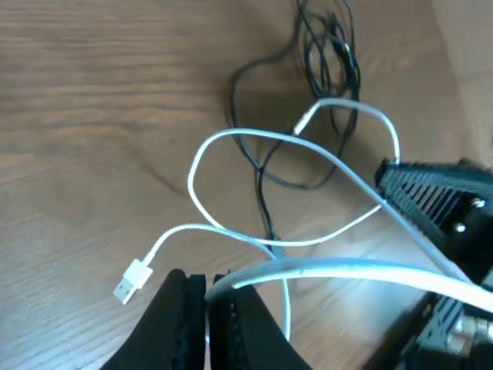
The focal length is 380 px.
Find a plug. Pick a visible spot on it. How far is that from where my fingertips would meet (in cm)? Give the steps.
Where the fingertips would meet: at (207, 294), depth ≈ 9.5 cm
Plug: at (136, 275), depth ≈ 32.8 cm
Forward = object depth − fingertip depth = 32.8 − 9.5 = 23.3 cm
Right of the fingertips ≈ -6.4 cm
Down from the fingertips ≈ 6.6 cm
Distance = √(forward² + right² + down²) = √(23.3² + (-6.4)² + 6.6²) = 25.0 cm
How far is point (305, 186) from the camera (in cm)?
48.3
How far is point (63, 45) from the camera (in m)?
0.33
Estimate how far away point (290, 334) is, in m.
0.42
